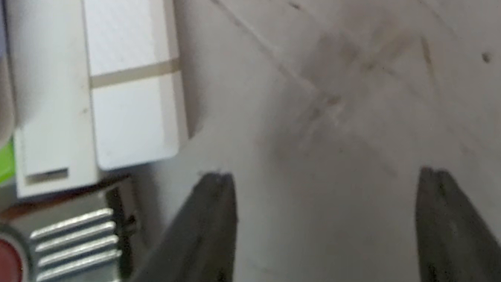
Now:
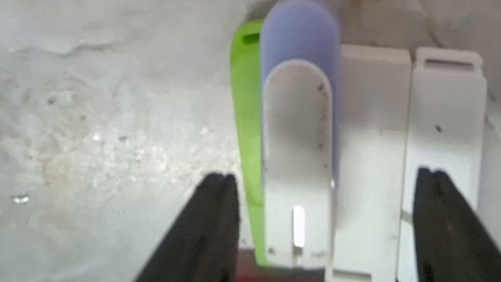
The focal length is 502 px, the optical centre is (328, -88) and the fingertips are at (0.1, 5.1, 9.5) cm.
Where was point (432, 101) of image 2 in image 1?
out of view
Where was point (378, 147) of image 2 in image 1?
[54, 11]
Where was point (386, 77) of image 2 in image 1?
out of view
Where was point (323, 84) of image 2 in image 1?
out of view
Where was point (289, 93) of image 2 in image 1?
out of view
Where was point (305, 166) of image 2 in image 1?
out of view
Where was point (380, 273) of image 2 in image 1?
[77, 162]
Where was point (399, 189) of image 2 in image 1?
[83, 52]
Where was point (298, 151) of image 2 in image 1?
out of view
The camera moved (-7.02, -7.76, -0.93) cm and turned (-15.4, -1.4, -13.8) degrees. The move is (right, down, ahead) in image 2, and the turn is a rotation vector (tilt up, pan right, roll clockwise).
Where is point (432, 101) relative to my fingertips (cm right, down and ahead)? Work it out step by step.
In image 1: out of view, so can't triangulate
Estimated depth ≈ 12.0 cm
Right of the camera ≈ 2.5 cm
Down from the camera ≈ 4.2 cm
Offset = (right, down, depth) - fingertips = (2.5, 4.2, 12.0) - (0.1, 5.1, 9.5) = (2.4, -0.9, 2.5) cm
Would the fingertips close on that exact spot? no
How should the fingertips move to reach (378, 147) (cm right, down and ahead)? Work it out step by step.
In image 1: (54, 11)
Lens distortion: small
Without the rotation = (54, 11) rotated by (15.4, 1.4, 13.8) degrees = (70, -190)
Shift in y = -190 - 147 = -337 px
Pixels from centre = -190 - (-88) = -102 px
Depth = (focal length * move down - pixels from centre * move ahead) / shift = (502 * (-7.76) - (-102) * (-0.93)) / (-337) = (-3895.52 - 94.86) / (-337) = -3990.38 / (-337) = 11.8 cm
Right of the camera ≈ 1.2 cm
Down from the camera ≈ 5.1 cm
Offset = (right, down, depth) - fingertips = (1.2, 5.1, 11.8) - (0.1, 5.1, 9.5) = (1.1, 0.0, 2.3) cm
Would the fingertips close on that exact spot? no
